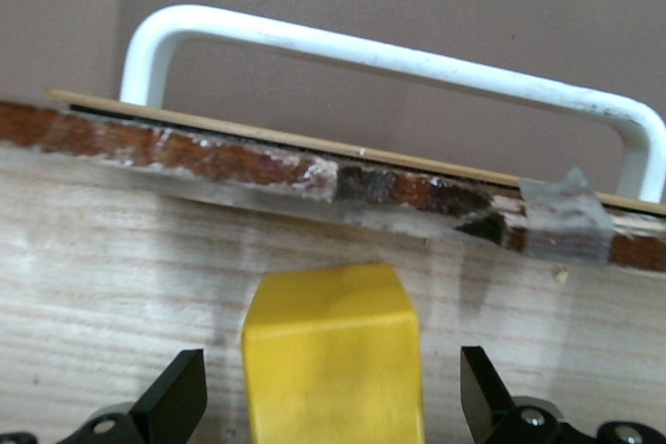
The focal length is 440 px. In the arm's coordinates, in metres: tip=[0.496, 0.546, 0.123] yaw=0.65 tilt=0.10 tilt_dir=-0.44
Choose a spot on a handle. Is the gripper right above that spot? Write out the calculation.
Handle: at (391, 57)
Where the gripper would land: (333, 355)
Offset right in the image: about 0.019 m
Offset up in the image: about 0.105 m
Image right, in the arm's axes = (cos(yaw), sin(yaw)) = (cos(0.65), sin(0.65)) = (0.796, 0.605)
Image up, in the arm's axes = (-sin(yaw), cos(yaw)) = (-0.605, 0.796)
Move = offset right * image right + offset up * image up = 0.019 * (0.796, 0.605) + 0.105 * (-0.605, 0.796) = (-0.048, 0.095) m
New position = tip + move = (0.496, 0.546) + (-0.048, 0.095) = (0.448, 0.641) m
Length of the move = sqrt((-0.048)^2 + 0.095^2) = 0.106 m
Lined up (within 0.02 m)? 0.106 >= 0.02, so no
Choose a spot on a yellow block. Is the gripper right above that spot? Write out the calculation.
Yellow block: at (332, 364)
Where the gripper would land: (333, 355)
Offset right in the image: about 0.001 m
Offset up in the image: about 0.024 m (measured in the arm's xy plane; from this camera angle, the point appears below the landing spot)
Image right, in the arm's axes = (cos(yaw), sin(yaw)) = (cos(0.65), sin(0.65)) = (0.796, 0.605)
Image up, in the arm's axes = (-sin(yaw), cos(yaw)) = (-0.605, 0.796)
Move = offset right * image right + offset up * image up = 0.001 * (0.796, 0.605) + 0.024 * (-0.605, 0.796) = (-0.014, 0.020) m
New position = tip + move = (0.496, 0.546) + (-0.014, 0.020) = (0.482, 0.566) m
Length of the move = sqrt((-0.014)^2 + 0.020^2) = 0.024 m
Lined up (within 0.02 m)? 0.024 >= 0.02, so no
